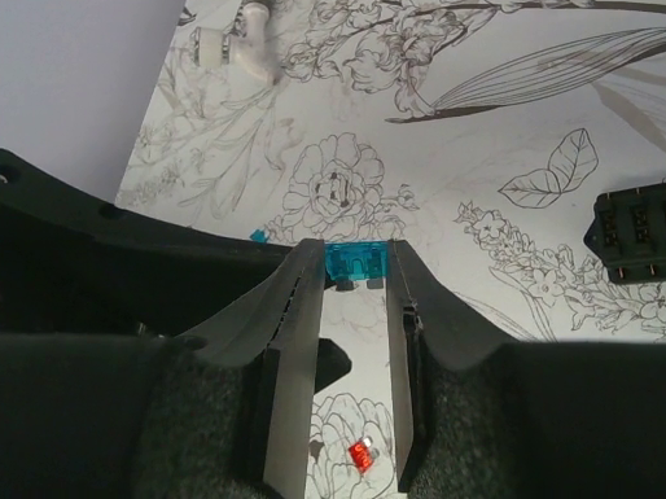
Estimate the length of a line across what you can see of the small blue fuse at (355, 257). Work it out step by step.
Real size ≈ 1.1 cm
Endpoints: (355, 242), (357, 280)
Apparent size = sqrt((357 - 355)^2 + (280 - 242)^2) = 38 px
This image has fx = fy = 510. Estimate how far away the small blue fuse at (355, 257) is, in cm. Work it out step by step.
Distance from the camera = focal length * real size / apparent size = 510 * 1.1 / 38 = 14.8 cm
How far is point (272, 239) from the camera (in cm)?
46.7
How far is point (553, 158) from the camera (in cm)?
32.6
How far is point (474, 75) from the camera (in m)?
0.38
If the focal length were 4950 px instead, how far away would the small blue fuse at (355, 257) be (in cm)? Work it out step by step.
Distance from the camera = focal length * real size / apparent size = 4950 * 1.1 / 38 = 143.3 cm
